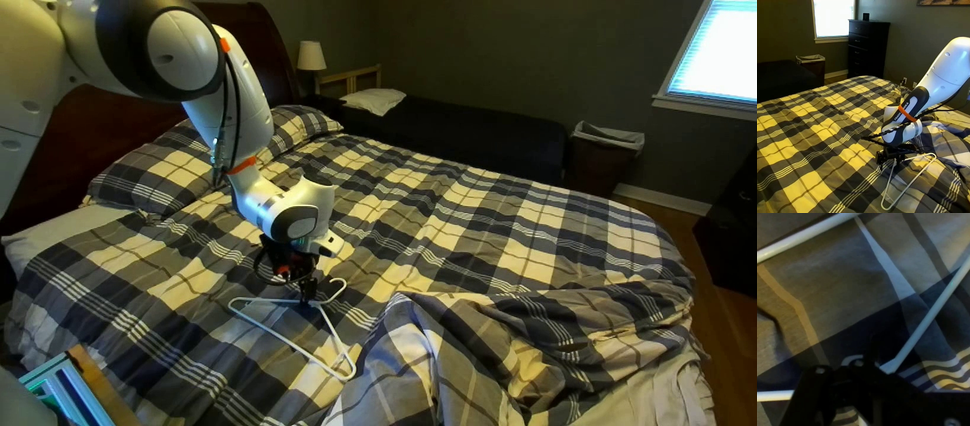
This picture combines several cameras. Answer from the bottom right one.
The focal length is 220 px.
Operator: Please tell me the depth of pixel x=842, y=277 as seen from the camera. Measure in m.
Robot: 0.169m.
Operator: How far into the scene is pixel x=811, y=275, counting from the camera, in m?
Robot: 0.171m.
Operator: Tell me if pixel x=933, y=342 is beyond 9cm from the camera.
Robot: Yes.
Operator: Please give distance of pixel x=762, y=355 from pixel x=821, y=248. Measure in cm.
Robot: 9.8cm.
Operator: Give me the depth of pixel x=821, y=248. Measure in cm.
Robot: 16.6cm.
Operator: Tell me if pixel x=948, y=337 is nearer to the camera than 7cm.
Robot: No.
